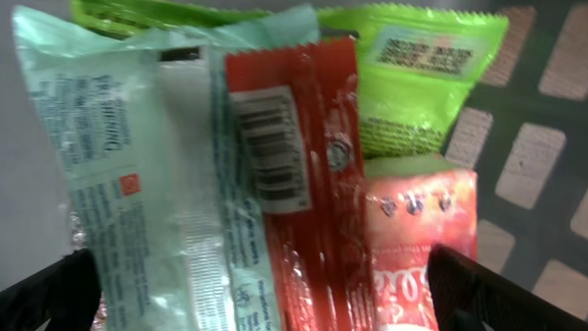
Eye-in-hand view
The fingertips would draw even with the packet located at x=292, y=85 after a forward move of 6mm.
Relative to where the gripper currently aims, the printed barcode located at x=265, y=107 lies 0mm right and 46mm up.
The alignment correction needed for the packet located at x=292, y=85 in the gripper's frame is 7mm right and 51mm up.
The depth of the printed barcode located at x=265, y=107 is 79mm.
